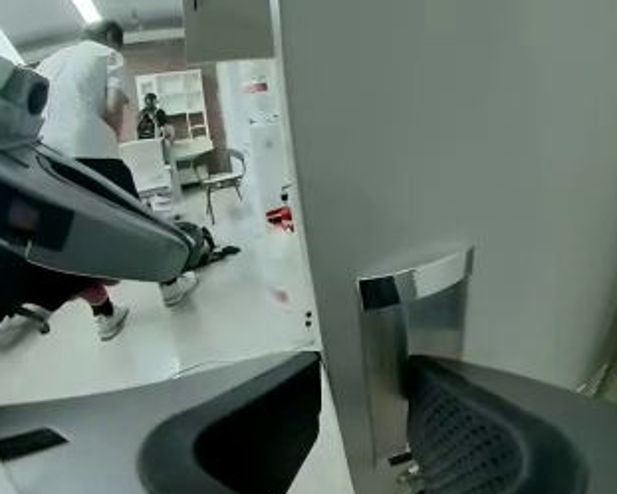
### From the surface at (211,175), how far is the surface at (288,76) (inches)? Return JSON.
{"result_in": 133.4}

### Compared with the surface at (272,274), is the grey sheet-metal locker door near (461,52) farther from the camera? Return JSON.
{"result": false}

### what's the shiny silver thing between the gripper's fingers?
a metal handle

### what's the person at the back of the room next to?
they're next to the white shelving unit.

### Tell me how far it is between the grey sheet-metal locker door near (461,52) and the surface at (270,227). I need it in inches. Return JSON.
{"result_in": 43.1}

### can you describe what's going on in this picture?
a gripper is reaching toward a big flat grey panel with some metal hardware on it. off to the left there's a bright room with a pale floor, where one person in a white top stands fairly close and another is further back. there's also some furniture back there, including a chair and white shelves.

